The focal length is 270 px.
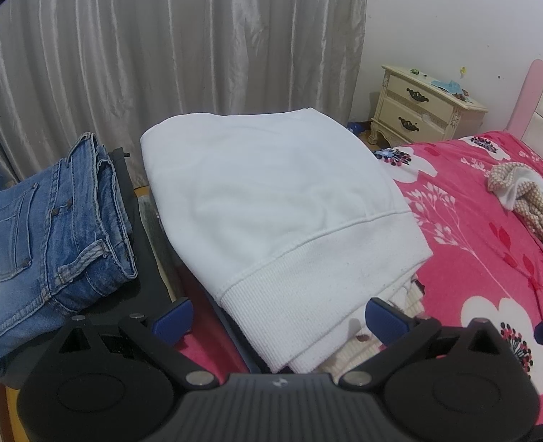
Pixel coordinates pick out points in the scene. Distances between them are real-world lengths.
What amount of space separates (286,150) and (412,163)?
15.72 inches

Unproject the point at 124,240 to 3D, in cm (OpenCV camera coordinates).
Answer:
(-13.3, 1.6, 22.0)

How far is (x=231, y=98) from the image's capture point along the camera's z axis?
1.133 m

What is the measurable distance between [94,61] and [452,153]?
142.1 centimetres

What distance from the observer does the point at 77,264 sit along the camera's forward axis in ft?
0.556

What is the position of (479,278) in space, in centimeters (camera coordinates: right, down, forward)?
(36.2, 9.2, 36.0)

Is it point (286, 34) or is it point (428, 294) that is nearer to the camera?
point (428, 294)

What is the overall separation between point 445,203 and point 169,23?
1.109m

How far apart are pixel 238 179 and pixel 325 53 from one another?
3.923 feet

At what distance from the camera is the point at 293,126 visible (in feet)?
1.034

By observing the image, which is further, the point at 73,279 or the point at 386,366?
the point at 73,279

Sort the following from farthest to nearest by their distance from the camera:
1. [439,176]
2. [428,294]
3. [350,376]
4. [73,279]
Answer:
[439,176] > [428,294] > [73,279] > [350,376]

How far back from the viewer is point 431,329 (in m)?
0.079

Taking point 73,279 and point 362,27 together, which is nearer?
point 73,279

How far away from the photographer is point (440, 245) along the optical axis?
40.6 cm

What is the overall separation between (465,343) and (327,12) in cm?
135.9

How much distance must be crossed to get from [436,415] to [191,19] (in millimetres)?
1230

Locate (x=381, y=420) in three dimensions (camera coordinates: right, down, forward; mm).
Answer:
(24, 43, 43)

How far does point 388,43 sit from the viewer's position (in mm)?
1264

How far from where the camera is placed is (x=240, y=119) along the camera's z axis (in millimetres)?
310

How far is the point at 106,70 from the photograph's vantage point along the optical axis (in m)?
0.929

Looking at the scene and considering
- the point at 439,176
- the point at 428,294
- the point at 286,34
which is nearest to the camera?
the point at 428,294

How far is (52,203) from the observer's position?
20.3 cm
